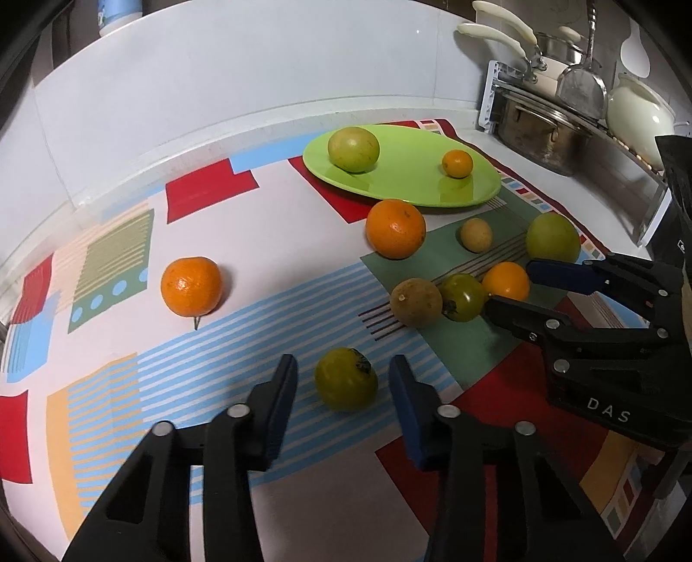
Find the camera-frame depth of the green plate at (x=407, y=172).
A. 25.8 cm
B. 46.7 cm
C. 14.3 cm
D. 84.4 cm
A.
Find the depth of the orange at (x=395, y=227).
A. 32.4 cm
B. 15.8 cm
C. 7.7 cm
B.
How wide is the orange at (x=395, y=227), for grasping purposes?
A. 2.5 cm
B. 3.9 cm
B.
